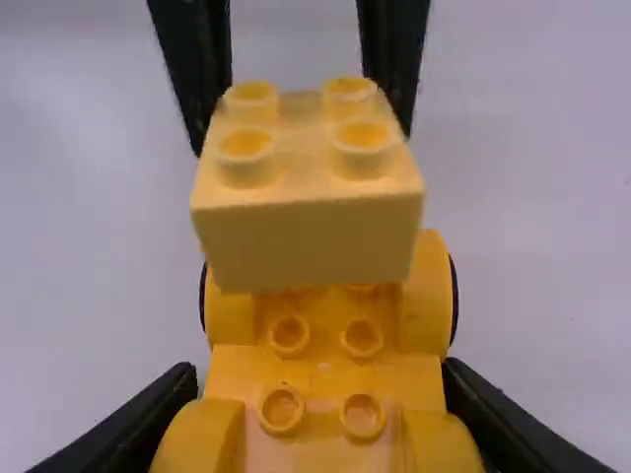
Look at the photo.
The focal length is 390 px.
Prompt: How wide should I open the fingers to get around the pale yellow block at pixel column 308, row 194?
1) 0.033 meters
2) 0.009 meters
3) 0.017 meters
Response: 1

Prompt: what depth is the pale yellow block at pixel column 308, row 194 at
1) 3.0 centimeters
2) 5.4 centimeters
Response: 2

